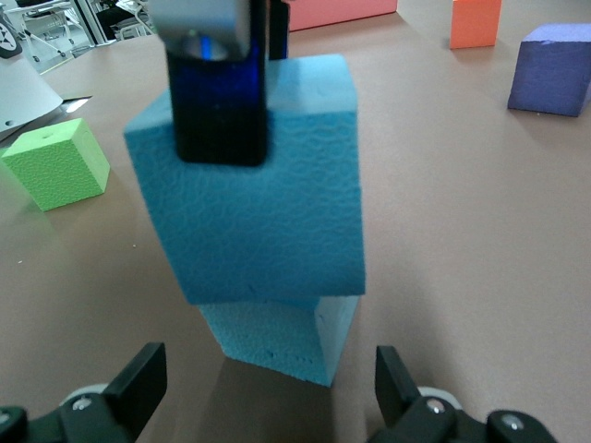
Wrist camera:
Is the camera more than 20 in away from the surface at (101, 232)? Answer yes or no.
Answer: No
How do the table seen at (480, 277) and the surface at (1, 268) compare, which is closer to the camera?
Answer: table seen at (480, 277)
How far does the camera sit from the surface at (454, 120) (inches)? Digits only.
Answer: 13.8
